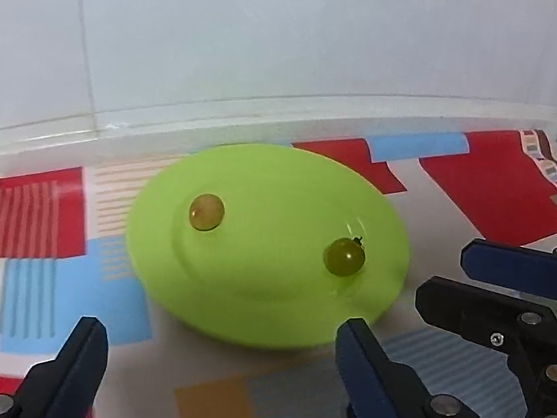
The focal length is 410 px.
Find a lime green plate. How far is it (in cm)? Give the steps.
Pixel: (250, 282)
Edge pixels: (125, 239), (409, 252)
Size in the image = √((409 - 125)² + (252 - 239)²) = 284 px
True size ≈ 21.4 cm
Distance from the camera = focal length × true size / size in the image = 410 × 21.4 / 284 = 30.9 cm
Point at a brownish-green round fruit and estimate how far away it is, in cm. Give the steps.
Pixel: (346, 255)
Edge pixels: (323, 257), (365, 257)
Size in the image = 365 - 323 = 42 px
True size ≈ 3.0 cm
Distance from the camera = focal length × true size / size in the image = 410 × 3.0 / 42 = 29.3 cm
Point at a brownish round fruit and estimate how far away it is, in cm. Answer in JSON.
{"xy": [205, 209], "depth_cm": 31.5}
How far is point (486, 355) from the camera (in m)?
0.241
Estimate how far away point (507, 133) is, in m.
0.458
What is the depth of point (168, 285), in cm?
26.5
